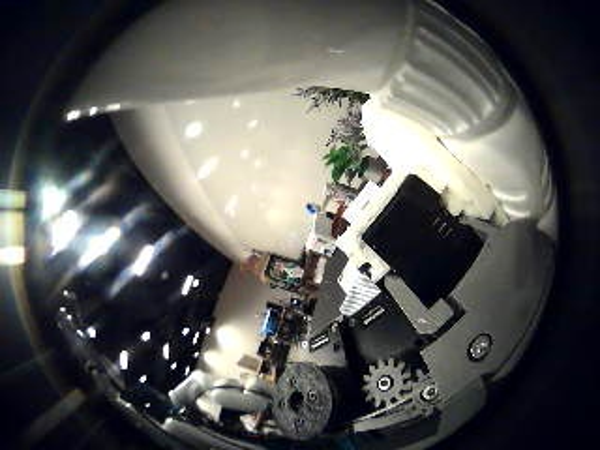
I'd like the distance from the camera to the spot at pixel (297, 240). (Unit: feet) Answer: 5.9 feet
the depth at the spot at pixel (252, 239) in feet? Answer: 7.0 feet
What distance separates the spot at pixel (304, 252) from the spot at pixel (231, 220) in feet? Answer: 3.6 feet
